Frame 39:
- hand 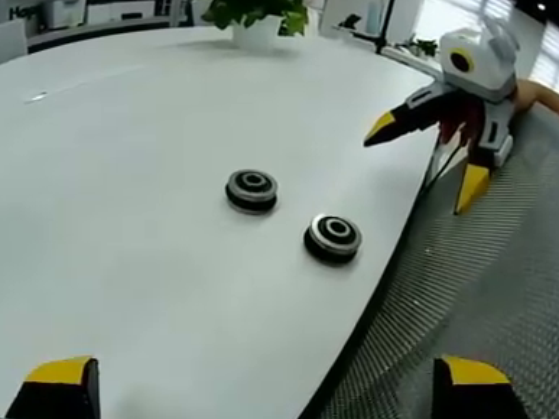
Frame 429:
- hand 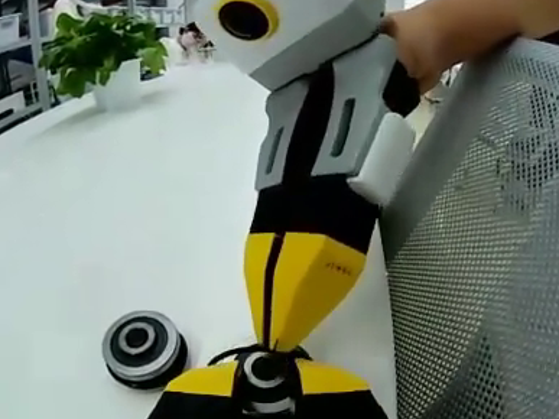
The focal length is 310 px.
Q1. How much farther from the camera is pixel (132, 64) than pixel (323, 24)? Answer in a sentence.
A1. Pixel (132, 64) sits deeper in the scene than pixel (323, 24), by 22.7 inches.

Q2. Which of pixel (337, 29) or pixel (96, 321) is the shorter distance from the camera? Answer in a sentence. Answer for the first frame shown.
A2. Checking pixel (337, 29) against pixel (96, 321), the one with less depth is pixel (96, 321).

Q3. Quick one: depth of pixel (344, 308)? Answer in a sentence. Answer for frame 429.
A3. Along the camera's viewing axis, pixel (344, 308) is 6.8 inches out.

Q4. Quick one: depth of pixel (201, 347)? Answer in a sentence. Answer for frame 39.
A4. Pixel (201, 347) appears at a camera distance of 6.2 inches.

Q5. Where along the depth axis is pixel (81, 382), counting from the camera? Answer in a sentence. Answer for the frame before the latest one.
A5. From the lens, pixel (81, 382) is about 2.9 inches away.

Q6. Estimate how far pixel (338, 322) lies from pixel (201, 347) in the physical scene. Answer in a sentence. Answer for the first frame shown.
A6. A straight line from pixel (201, 347) to pixel (338, 322) would be 3.5 inches long.

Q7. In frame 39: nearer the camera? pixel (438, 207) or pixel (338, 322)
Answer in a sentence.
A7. Between pixel (438, 207) and pixel (338, 322), the lens is nearest to pixel (338, 322).

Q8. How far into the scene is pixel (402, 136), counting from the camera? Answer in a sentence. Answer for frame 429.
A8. From where the picture was taken, pixel (402, 136) is about 3.9 inches away.

